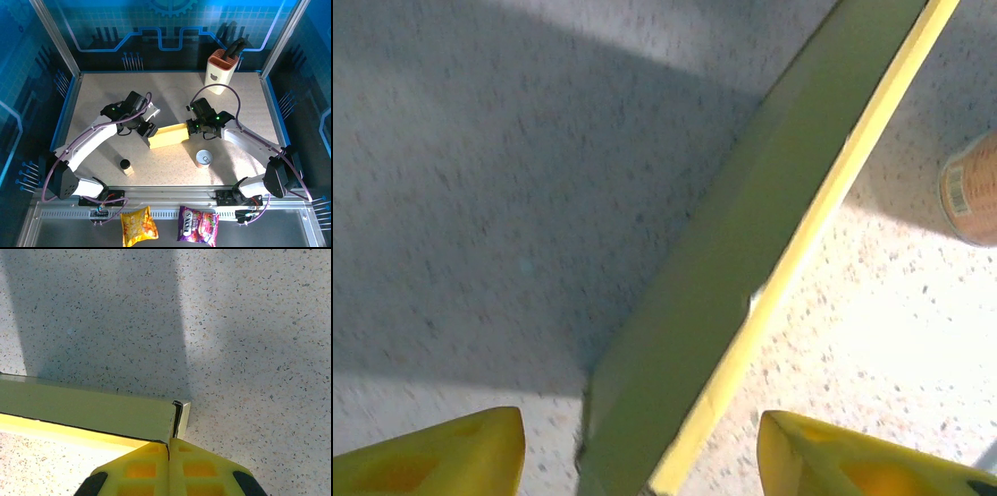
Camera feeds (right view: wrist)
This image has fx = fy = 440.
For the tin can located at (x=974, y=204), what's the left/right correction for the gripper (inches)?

I'd say 7.6 inches right.

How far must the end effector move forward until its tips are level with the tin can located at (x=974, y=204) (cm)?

About 18.0 centimeters, forward only.

